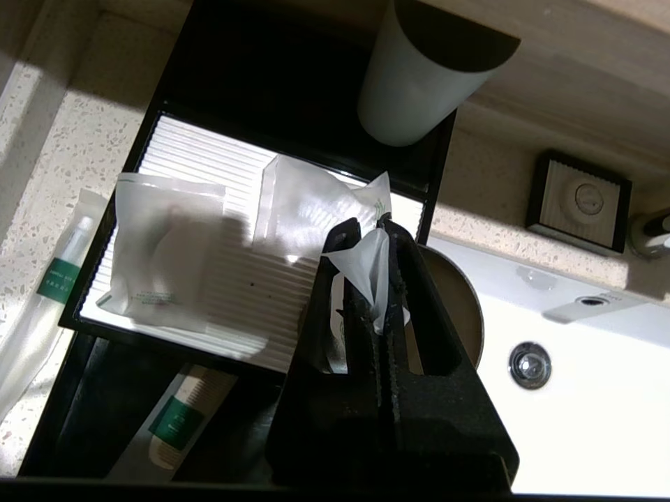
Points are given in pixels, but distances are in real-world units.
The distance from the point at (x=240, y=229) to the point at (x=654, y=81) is 9.3 in.
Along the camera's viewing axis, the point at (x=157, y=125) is 12.3 in out.
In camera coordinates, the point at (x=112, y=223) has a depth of 11.4 in.
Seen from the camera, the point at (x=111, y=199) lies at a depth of 11.5 in.
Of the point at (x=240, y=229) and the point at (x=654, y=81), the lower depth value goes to the point at (x=654, y=81).
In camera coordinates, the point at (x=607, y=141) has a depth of 16.1 in.
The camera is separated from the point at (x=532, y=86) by 14.4 in.
